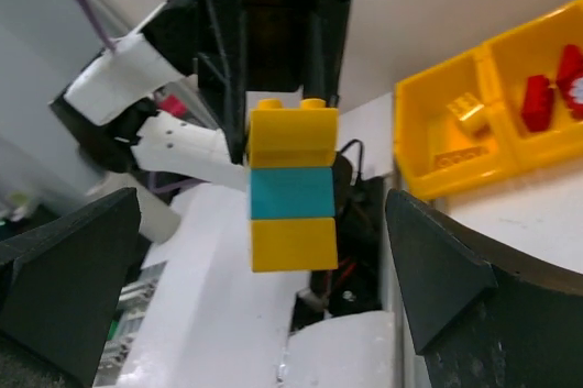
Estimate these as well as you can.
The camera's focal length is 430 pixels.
Grasp planning: width of the yellow lego at (284,244)?
0.019 m.
How much length does the yellow lego at (284,244) have?
[A] 0.047 m
[B] 0.021 m
[C] 0.031 m
[C] 0.031 m
What's the length of the vector from the yellow lego at (284,244) to the small yellow plastic brick at (468,110)?
[A] 0.760 m
[B] 0.449 m
[B] 0.449 m
